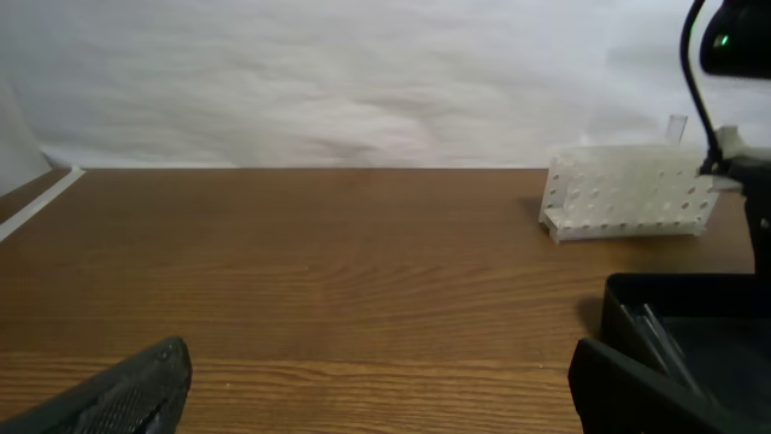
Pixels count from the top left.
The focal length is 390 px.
forward fingertip travel left to the rack @ <627, 192>: 338 mm
the rack @ <627, 192> side-to-side offset from the fingertips: Right: 252 mm
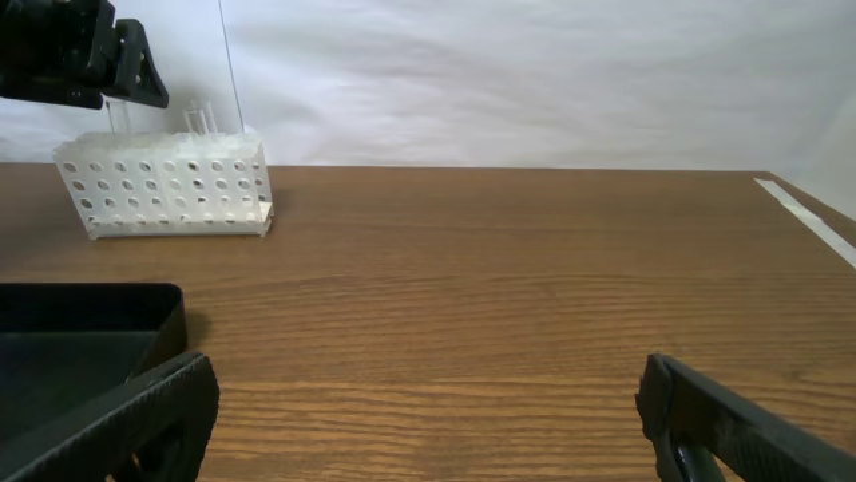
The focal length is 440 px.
forward fingertip travel left to the tray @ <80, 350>: 167 mm
the rack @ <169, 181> side-to-side offset from the fingertips: Left: 251 mm
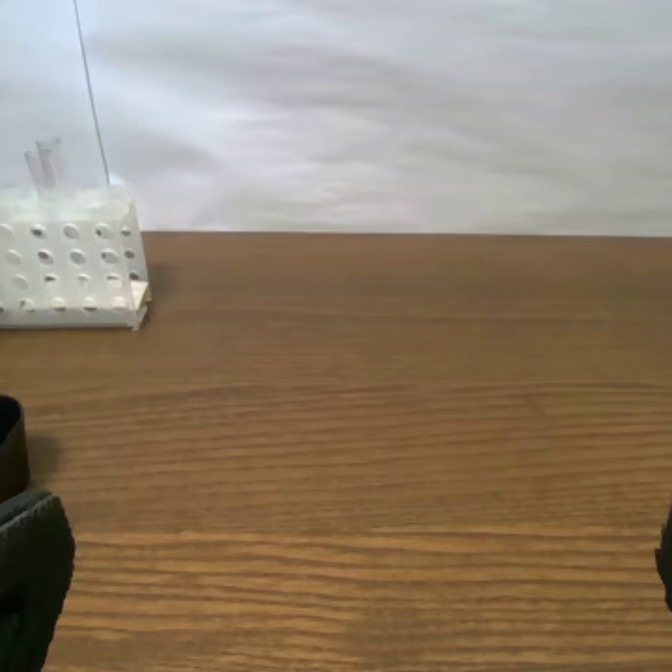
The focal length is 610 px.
forward fingertip travel left to the rack @ <4, 262>: 317 mm
the rack @ <4, 262> side-to-side offset from the fingertips: Left: 253 mm
